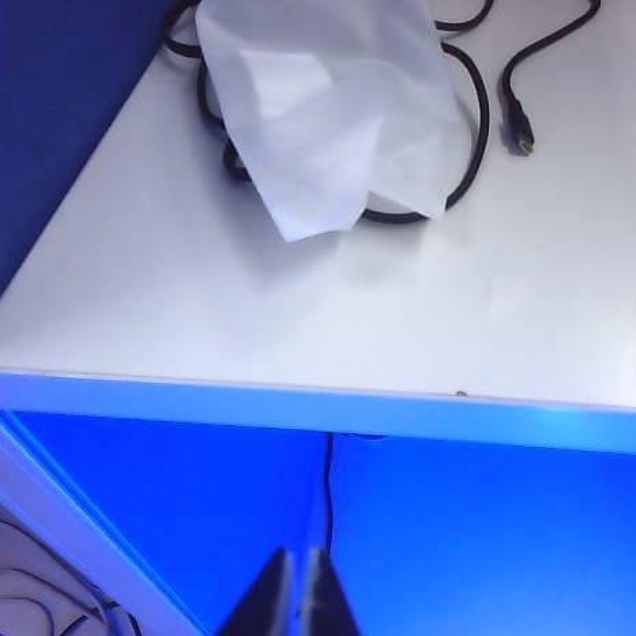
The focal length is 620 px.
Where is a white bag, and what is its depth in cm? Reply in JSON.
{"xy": [324, 105], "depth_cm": 23.7}
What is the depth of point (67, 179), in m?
0.274
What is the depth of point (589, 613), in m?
0.829
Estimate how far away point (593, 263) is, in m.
0.226
